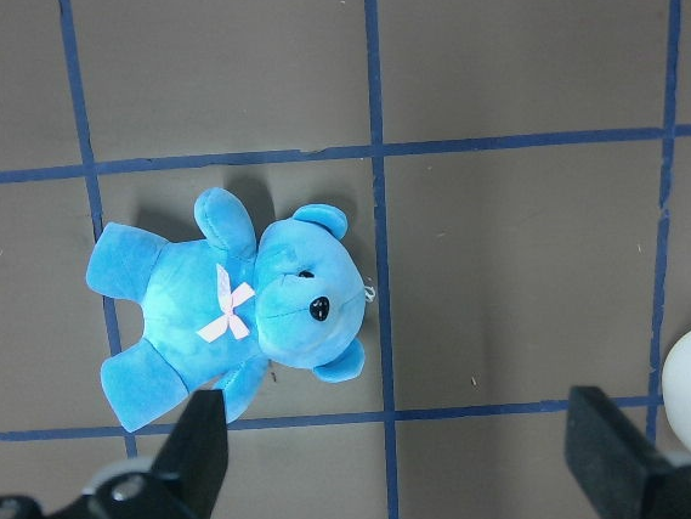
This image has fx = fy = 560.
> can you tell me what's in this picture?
a blue plush bear with a pale pink bow lies on a grey-brown surface marked with a grid of blue tape, with dark gripper fingers at the bottom and part of a white rounded object at the right edge.
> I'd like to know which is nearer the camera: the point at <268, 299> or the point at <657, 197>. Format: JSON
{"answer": "point at <268, 299>"}
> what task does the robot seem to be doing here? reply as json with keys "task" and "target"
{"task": "probably reaching to pick up a soft toy", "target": "blue teddy bear"}
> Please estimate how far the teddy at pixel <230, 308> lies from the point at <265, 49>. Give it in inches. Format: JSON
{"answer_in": 8.2}
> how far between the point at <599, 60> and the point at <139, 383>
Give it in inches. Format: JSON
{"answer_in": 17.2}
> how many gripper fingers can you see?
two gripper fingers
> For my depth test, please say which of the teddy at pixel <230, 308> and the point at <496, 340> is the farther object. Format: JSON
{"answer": "point at <496, 340>"}
